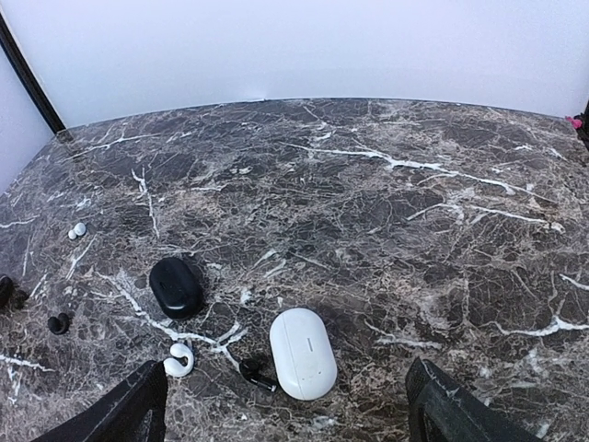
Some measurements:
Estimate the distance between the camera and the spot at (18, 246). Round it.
38 cm
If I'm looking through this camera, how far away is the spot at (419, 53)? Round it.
37 cm
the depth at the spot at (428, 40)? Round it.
35 cm
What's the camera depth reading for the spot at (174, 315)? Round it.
24 cm
